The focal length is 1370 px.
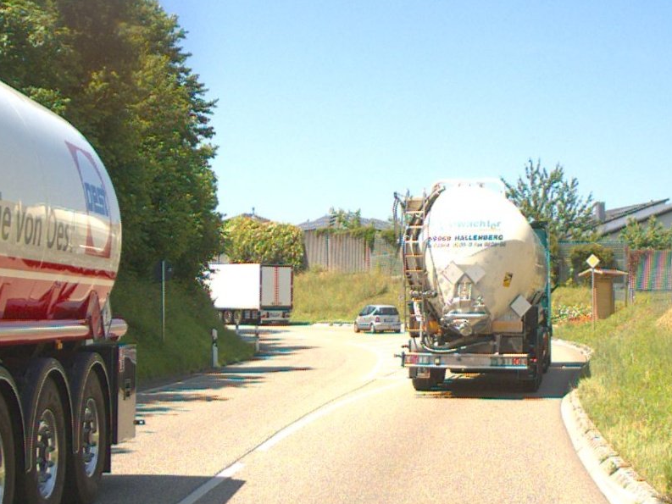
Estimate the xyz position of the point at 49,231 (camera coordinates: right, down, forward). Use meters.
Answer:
(-1.99, -0.13, 9.57)

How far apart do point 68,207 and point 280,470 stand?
417cm

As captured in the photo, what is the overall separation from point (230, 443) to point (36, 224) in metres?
7.12

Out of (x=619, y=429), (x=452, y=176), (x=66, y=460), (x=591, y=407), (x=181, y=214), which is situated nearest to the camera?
(x=66, y=460)

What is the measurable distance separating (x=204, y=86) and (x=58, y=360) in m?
49.1

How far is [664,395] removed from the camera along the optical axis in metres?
19.2

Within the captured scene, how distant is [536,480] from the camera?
12.4 m

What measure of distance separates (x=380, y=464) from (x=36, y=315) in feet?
15.7

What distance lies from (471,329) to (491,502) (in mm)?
13828

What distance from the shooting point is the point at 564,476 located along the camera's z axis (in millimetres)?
12555

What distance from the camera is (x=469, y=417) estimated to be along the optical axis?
20.4 meters

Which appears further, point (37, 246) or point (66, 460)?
point (66, 460)

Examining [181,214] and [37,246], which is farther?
[181,214]

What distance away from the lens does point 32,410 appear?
905 centimetres

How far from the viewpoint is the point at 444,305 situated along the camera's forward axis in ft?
80.8

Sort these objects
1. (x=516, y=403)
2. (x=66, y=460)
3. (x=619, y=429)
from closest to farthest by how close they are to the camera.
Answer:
(x=66, y=460)
(x=619, y=429)
(x=516, y=403)

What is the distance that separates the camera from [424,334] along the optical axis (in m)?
25.0

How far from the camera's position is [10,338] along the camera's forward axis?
8.66 m

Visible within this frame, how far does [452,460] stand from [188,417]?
6.76 metres

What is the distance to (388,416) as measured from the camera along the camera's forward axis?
20.4m

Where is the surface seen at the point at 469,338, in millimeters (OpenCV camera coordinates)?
(2438, 1506, 24821)

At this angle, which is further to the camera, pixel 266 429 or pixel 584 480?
pixel 266 429

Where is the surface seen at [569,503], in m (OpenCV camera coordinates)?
(1.86, 1.92, 10.84)
